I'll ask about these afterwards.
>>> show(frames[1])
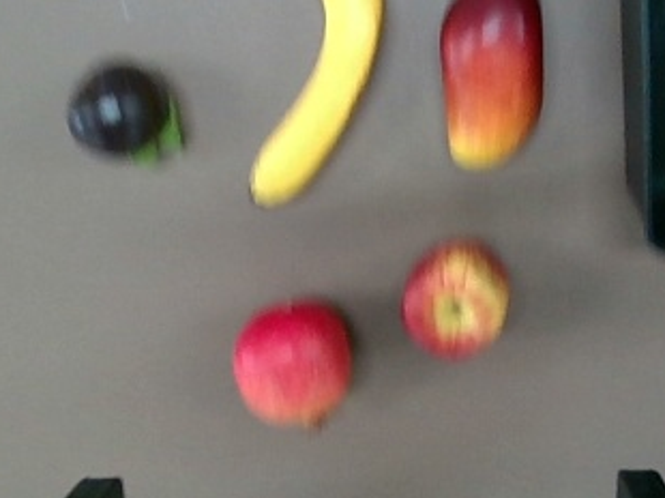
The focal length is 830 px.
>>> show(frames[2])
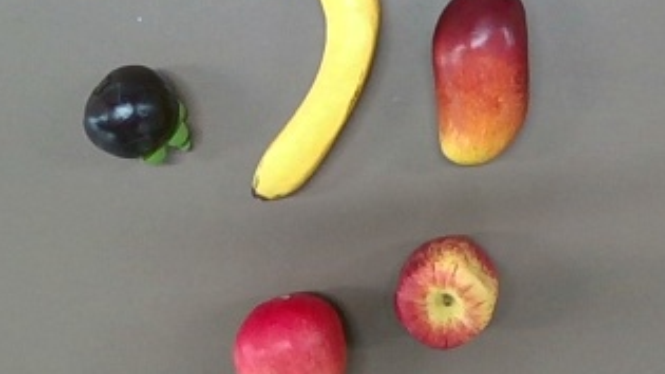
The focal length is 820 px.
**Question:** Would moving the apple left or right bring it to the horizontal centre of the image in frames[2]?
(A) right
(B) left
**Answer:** B

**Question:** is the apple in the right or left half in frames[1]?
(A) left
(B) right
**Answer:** B

